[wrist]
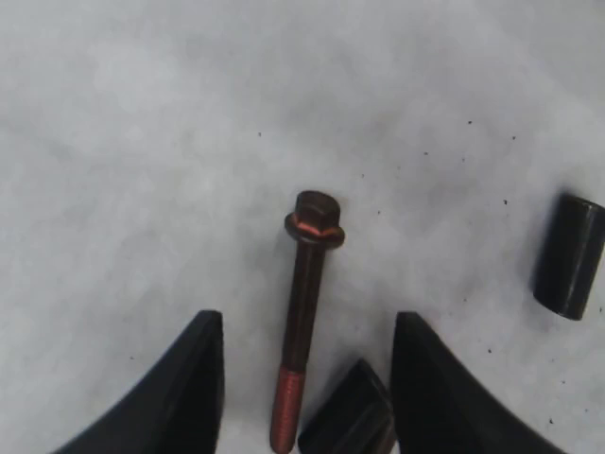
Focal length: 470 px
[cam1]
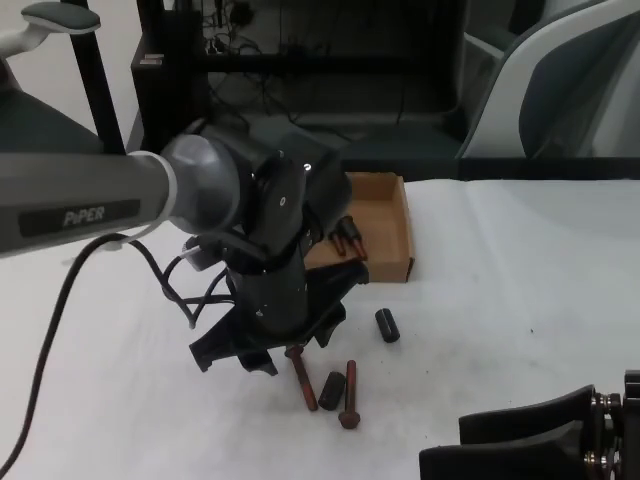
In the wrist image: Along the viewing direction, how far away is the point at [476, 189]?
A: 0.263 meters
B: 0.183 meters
B
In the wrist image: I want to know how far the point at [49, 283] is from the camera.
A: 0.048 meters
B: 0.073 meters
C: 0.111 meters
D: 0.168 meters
D
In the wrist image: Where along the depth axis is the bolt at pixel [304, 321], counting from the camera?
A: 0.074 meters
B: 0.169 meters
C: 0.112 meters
B
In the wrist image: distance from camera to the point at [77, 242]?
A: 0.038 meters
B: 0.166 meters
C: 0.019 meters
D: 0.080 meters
B
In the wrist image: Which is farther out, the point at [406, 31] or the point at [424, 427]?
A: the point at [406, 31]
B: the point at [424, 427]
A
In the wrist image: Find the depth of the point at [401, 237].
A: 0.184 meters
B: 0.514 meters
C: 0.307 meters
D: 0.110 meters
A
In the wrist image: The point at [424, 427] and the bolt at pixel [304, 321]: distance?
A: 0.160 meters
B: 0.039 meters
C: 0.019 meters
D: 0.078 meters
D
